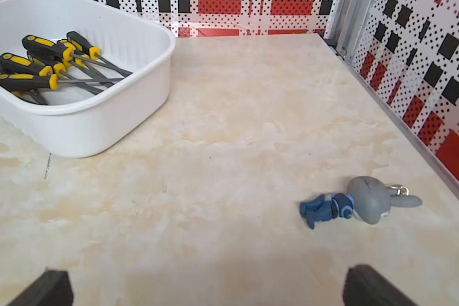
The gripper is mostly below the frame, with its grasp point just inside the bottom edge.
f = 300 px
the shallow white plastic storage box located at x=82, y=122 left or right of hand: left
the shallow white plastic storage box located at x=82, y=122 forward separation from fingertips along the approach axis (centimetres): 15.5
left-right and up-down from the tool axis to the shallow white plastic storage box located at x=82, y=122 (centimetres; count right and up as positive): -10.1, -2.0
